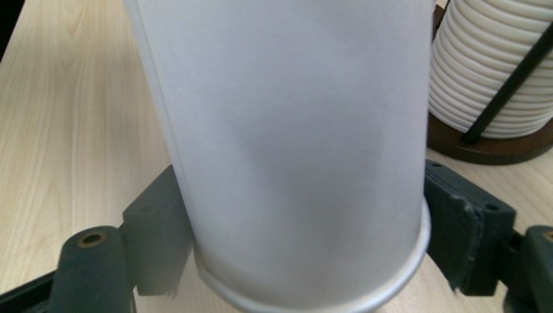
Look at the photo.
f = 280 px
Depth of the paper cup at x=287, y=150 from the viewer?
Answer:
0.055 m.
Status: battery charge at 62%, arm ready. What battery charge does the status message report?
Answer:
The battery charge is reported as 62%.
Depth of the surface at x=522, y=295 from the viewer?
Answer:
0.062 m.
Find the distance between the paper cup at x=287, y=150 and the surface at x=20, y=244.
Answer:
0.198 m.
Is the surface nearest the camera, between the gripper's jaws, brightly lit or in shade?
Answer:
It is somewhat shaded, with a soft grey tone rather than bright light.
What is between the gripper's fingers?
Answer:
A plain white cup with a rolled rim is between the fingers.
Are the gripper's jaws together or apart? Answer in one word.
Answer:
Apart
